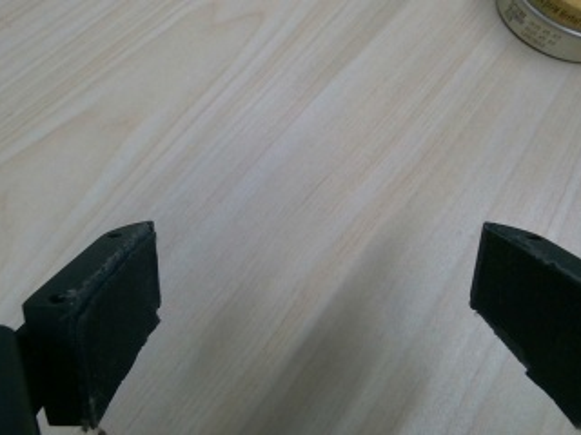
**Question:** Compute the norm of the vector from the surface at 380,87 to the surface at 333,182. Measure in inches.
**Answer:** 2.0in.

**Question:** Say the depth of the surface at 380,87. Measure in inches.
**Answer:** 6.8in.

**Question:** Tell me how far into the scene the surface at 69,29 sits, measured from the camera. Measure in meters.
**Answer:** 0.174m.

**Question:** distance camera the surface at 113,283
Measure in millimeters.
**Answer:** 72mm.

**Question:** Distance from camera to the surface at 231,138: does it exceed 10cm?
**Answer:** Yep.

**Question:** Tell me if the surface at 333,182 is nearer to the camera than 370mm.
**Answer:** Yep.

